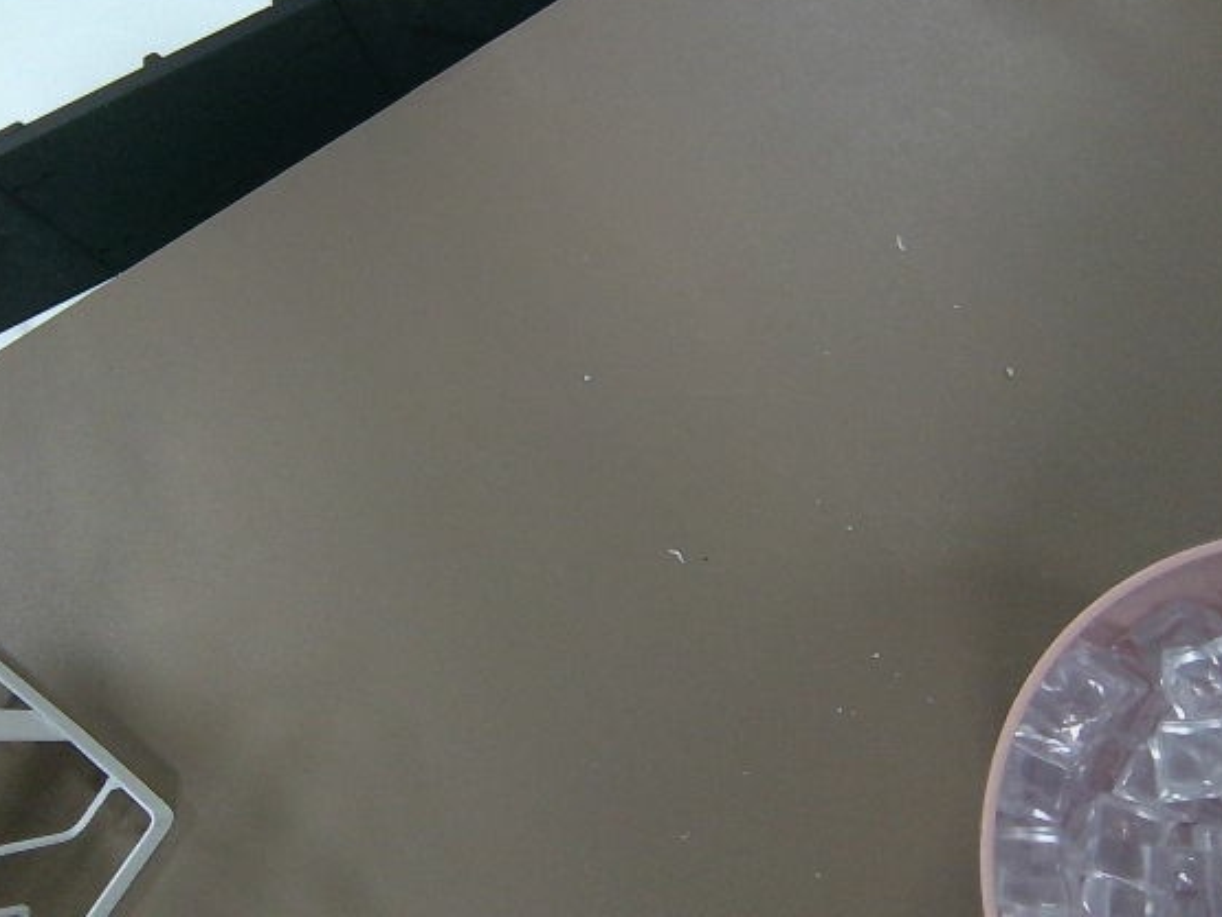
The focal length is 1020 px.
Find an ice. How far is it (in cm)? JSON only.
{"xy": [1196, 753], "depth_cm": 31.5}
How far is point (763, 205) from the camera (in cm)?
46.0
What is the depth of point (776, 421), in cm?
42.9
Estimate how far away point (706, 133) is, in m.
0.475
